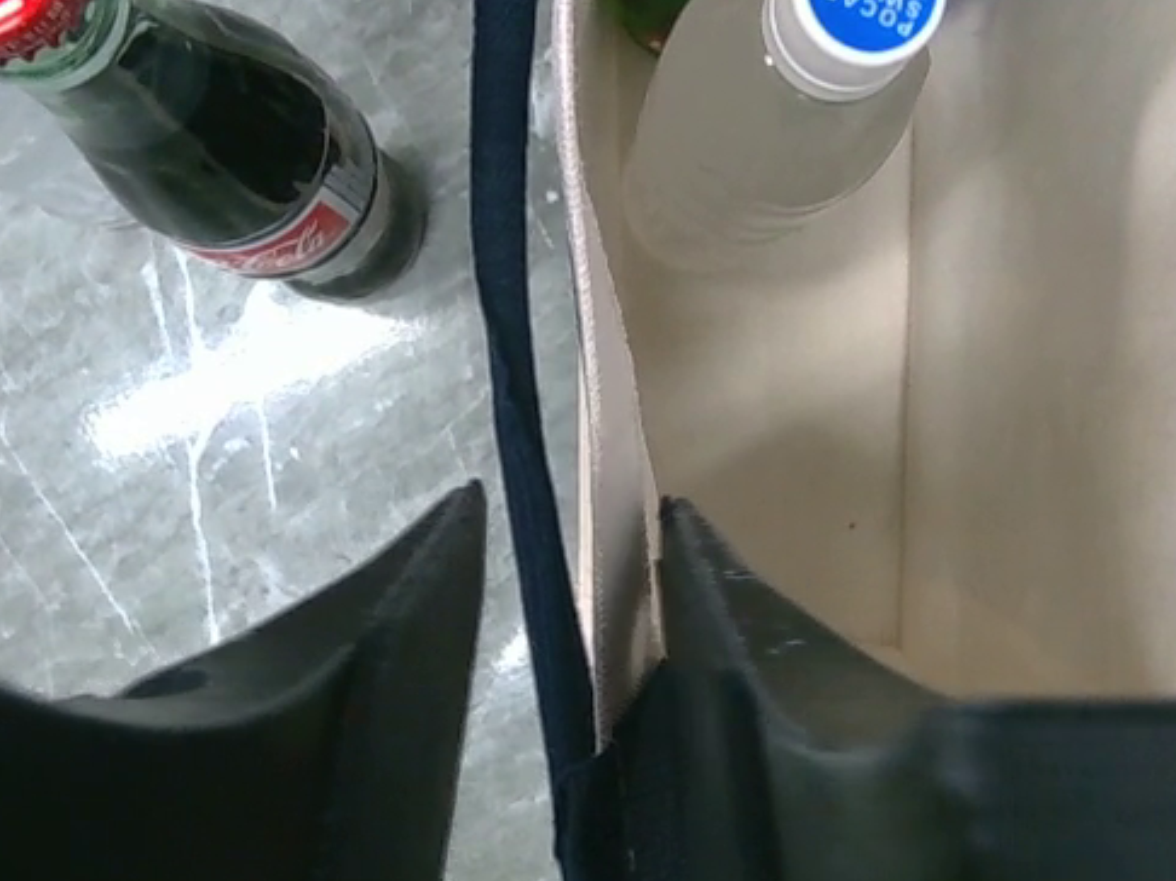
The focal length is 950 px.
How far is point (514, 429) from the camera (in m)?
0.379
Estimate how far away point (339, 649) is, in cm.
8.4
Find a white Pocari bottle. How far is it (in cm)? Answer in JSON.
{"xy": [792, 68], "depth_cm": 17.7}
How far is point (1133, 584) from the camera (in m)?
0.243
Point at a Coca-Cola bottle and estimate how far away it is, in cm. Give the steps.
Location: (221, 139)
Edges: (83, 154), (207, 5)
Size in pixels = √((207 − 83)² + (154 − 5)²) = 194 px
Real size ≈ 3.8 cm
Depth = focal length × real size ÷ size in pixels = 950 × 3.8 ÷ 194 = 18.6 cm
